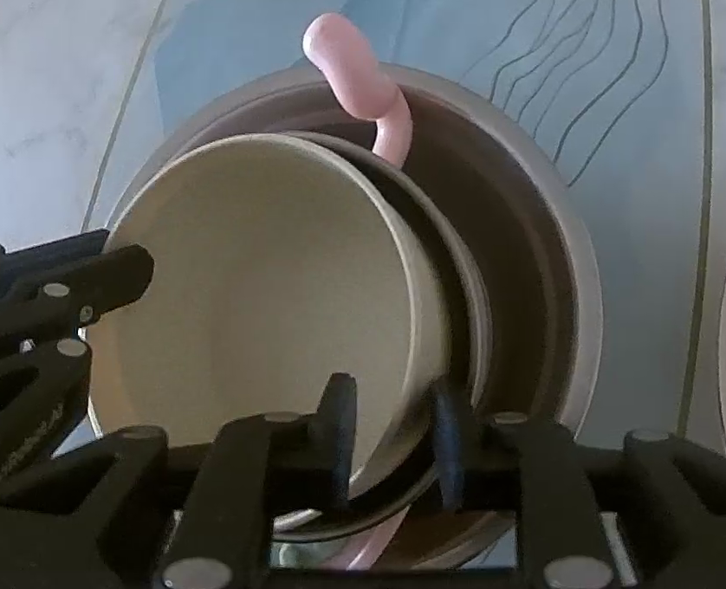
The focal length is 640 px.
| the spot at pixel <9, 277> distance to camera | 0.16 metres |
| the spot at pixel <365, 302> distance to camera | 0.18 metres |
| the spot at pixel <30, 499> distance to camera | 0.07 metres |
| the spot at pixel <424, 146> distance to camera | 0.23 metres |
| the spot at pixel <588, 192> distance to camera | 0.26 metres |
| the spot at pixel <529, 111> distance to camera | 0.27 metres |
